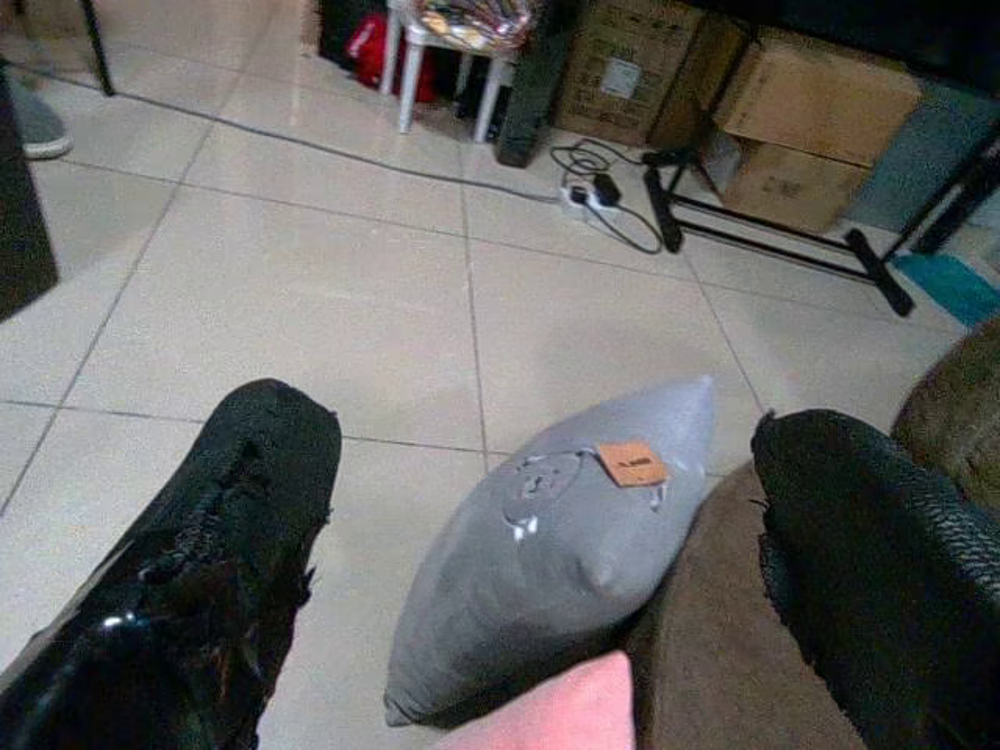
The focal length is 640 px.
how long the grey pillow at (549, 538) in real life
a. 20.1 centimeters b. 46.9 centimeters c. 30.7 centimeters d. 13.1 centimeters
Answer: b
